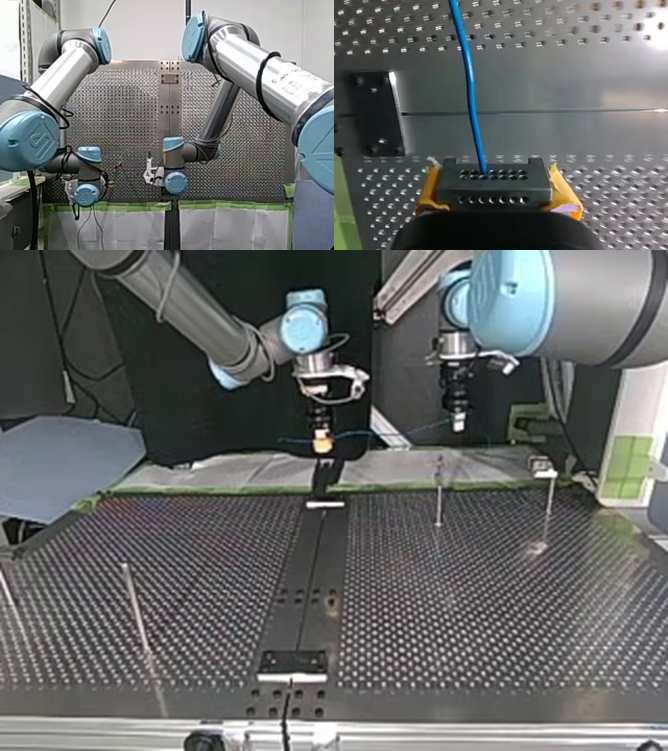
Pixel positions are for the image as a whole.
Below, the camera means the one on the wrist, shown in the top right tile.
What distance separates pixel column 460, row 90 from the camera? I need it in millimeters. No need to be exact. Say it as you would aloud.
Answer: Three hundred thirty-six millimetres.
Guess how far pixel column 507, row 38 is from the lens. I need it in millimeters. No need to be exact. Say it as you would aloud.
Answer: Three hundred sixteen millimetres.
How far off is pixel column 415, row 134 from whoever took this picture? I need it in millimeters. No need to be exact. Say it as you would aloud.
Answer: Three hundred fifty-seven millimetres.
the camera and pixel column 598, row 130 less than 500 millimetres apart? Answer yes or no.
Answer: Yes.
